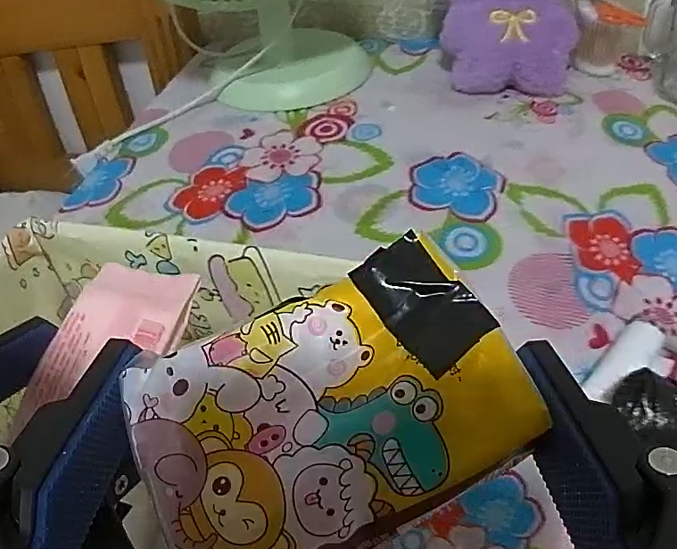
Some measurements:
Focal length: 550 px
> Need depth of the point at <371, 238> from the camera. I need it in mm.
The point at <371, 238> sits about 377 mm away.
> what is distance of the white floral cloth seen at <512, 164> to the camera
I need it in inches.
17 in, roughly.
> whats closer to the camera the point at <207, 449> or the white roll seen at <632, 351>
The point at <207, 449> is closer to the camera.
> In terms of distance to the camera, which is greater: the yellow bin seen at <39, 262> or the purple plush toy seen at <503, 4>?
The purple plush toy, I'd say.
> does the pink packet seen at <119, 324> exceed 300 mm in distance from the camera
nope
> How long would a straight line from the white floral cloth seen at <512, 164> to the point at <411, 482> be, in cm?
Estimated: 38 cm.
